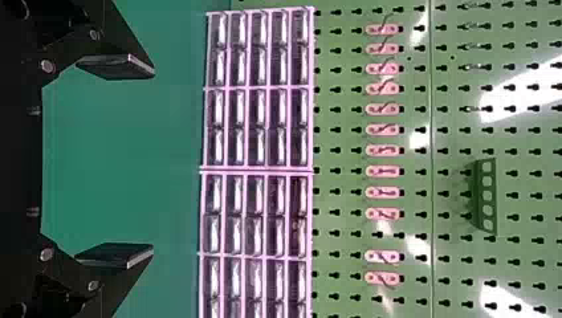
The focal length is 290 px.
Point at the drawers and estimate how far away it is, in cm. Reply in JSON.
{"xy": [257, 172], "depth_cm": 55.5}
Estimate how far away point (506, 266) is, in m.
0.629
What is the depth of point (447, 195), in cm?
66.2
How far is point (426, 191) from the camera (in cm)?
66.5
